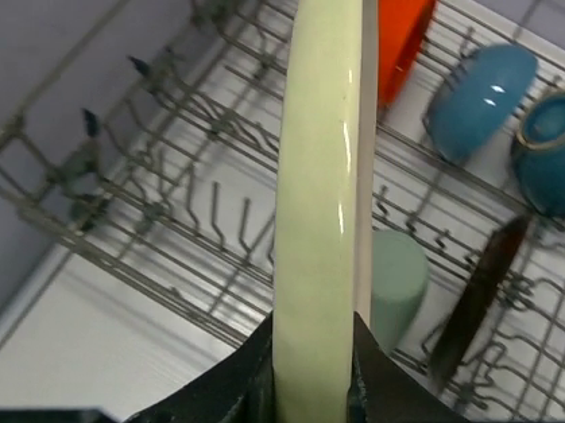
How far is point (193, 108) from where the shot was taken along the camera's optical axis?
54.3cm

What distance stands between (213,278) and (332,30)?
1.289 ft

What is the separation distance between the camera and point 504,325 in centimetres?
46.9

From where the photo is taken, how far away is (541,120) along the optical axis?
17.33 inches

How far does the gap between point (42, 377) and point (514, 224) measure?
15.68 inches

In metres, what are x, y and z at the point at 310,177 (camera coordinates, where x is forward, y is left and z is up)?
(0.100, -0.005, 0.006)

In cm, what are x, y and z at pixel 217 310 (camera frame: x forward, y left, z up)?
(47.3, 5.7, -8.9)

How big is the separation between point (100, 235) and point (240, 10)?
0.272 m

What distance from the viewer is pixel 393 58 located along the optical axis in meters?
0.431

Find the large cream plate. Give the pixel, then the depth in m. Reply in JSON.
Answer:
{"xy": [321, 200], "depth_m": 0.098}

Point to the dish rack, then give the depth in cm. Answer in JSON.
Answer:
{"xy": [72, 187], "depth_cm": 47.1}

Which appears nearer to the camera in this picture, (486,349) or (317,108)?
(317,108)

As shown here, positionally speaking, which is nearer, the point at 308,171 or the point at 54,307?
the point at 308,171

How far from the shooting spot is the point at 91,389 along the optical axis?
17.85 inches

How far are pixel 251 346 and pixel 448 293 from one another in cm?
40.6

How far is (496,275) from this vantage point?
0.313 m

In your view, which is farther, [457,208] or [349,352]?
[457,208]

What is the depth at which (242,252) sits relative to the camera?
19.37 inches

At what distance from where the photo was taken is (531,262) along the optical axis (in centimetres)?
48.5
